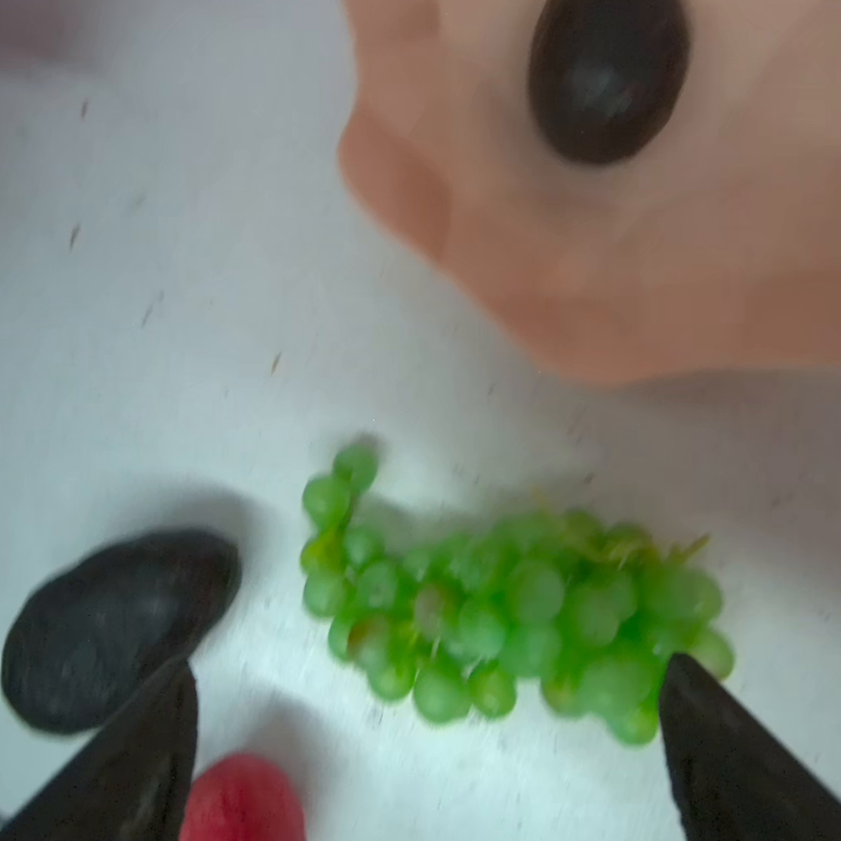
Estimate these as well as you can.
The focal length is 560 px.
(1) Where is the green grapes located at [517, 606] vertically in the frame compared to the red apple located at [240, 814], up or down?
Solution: Up
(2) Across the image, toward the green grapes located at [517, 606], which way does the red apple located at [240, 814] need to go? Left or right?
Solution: Right
